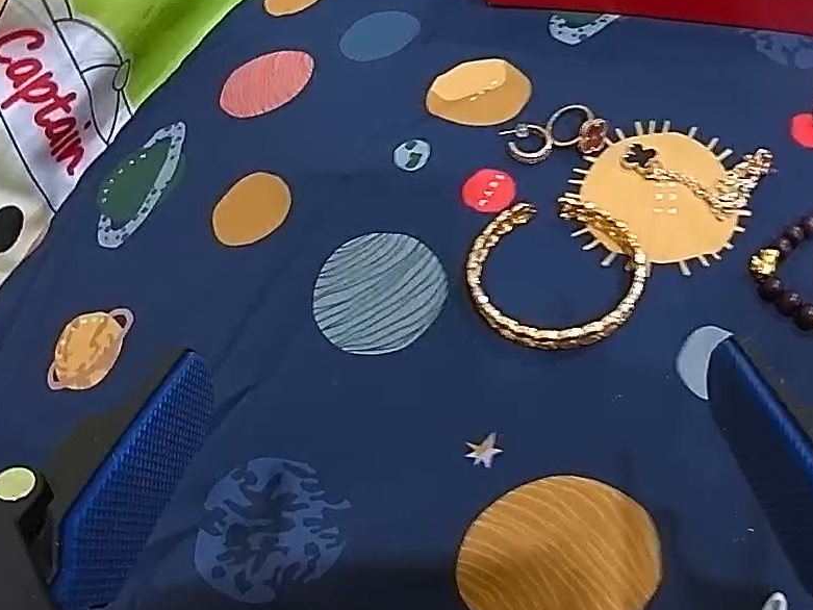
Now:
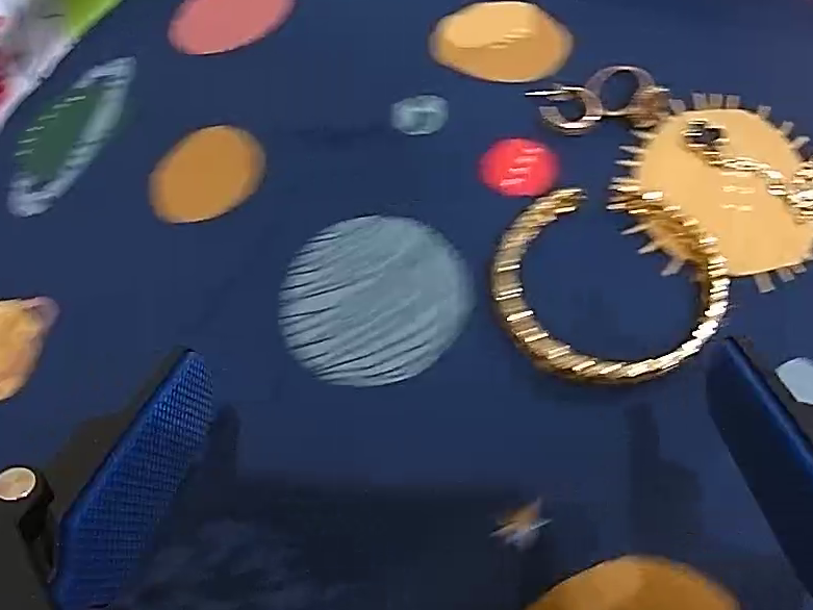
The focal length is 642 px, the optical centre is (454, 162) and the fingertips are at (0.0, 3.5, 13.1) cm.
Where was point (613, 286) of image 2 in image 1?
[562, 275]
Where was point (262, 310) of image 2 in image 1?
[296, 306]
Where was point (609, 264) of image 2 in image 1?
[559, 259]
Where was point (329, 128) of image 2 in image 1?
[343, 170]
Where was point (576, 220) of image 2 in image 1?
[530, 227]
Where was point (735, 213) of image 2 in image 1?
[662, 215]
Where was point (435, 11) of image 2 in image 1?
[426, 72]
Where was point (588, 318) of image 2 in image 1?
[539, 298]
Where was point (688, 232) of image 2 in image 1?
[619, 232]
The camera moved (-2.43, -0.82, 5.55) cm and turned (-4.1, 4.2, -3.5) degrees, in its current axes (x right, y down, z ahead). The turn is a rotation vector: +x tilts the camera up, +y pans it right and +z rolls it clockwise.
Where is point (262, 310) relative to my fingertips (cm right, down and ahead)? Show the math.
Match in image 1: (296, 306)
Lens distortion: small
Corrected for the turn = (296, 306) rotated by (4.1, -4.2, 3.5) degrees = (240, 250)
Parallax in y = 250 − 310 = -60 px
Pixels from centre = 250 − 162 = 88 px
Depth = (focal length × move down − pixels from centre × move ahead) ÷ parallax = (642 × (-0.82) − 88 × 5.55) ÷ (-60) = (-526.44 − 488.4) ÷ (-60) = -1014.84 ÷ (-60) = 16.9 cm
Right of the camera ≈ -5.3 cm
Down from the camera ≈ 4.1 cm
Offset = (right, down, depth) − fingertips = (-5.3, 4.1, 16.9) − (0.0, 3.5, 13.1) = (-5.3, 0.6, 3.8) cm
Is that point where the fingertips would close? no
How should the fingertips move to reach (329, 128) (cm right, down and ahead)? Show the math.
Match in image 1: (343, 170)
Lens distortion: small
Corrected for the turn = (343, 170) rotated by (4.1, -4.2, 3.5) degrees = (295, 115)
Parallax in x = 295 − 329 = -34 px
Pixels from centre = 295 − 454 = -159 px
Depth = (focal length × move right − pixels from centre × move ahead) ÷ parallax = (642 × (-2.43) − (-159) × 5.55) ÷ (-34) = (-1560.06 − (-882.45)) ÷ (-34) = -677.61 ÷ (-34) = 19.9 cm
Right of the camera = (x − centre x) × depth ÷ focal length = (329 − 454) × 19.9 ÷ 642 = -3.9 cm
Down from the camera = (y − centre y) × depth ÷ focal length = (128 − 162) × 19.9 ÷ 642 = -1.1 cm
Offset = (right, down, depth) − fingertips = (-3.9, -1.1, 19.9) − (0.0, 3.5, 13.1) = (-3.9, -4.6, 6.8) cm
Is that point where the fingertips would close? no
